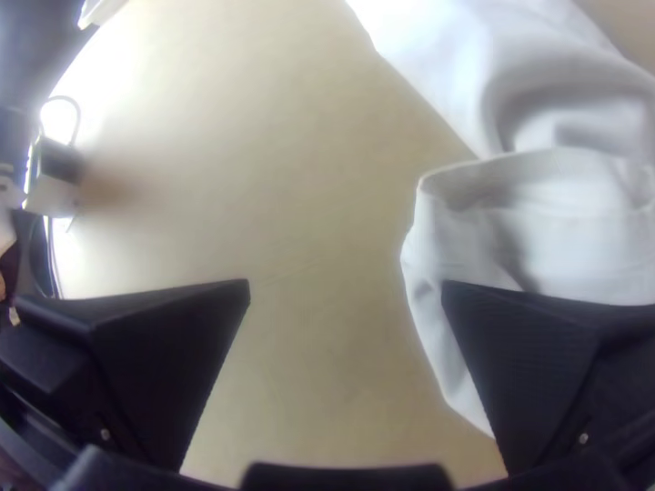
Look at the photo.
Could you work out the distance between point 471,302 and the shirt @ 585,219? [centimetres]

Around 6.8 centimetres, point to point.

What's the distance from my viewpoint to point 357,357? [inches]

Estimated at 6.7 inches.

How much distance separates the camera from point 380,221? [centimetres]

It's roughly 17.1 centimetres from the lens.

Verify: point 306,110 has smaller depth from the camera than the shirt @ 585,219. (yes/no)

No

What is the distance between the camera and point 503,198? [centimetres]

Its depth is about 11.2 centimetres.

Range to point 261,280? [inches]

Roughly 7.4 inches.

